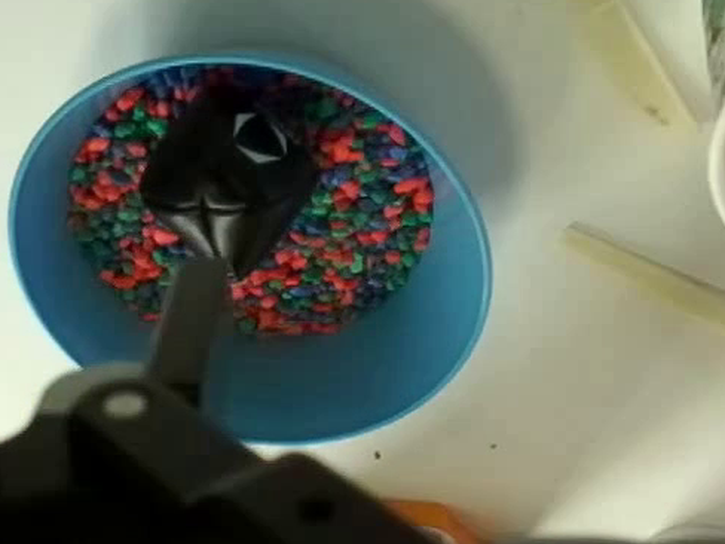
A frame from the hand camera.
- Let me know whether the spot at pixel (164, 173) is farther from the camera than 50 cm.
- No.
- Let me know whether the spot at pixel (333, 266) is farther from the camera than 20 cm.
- Yes.
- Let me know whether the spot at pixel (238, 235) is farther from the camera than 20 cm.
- Yes.
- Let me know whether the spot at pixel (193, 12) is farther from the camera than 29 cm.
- Yes.
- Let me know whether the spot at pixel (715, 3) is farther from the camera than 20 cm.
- Yes.
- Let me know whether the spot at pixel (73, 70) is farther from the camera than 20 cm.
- Yes.
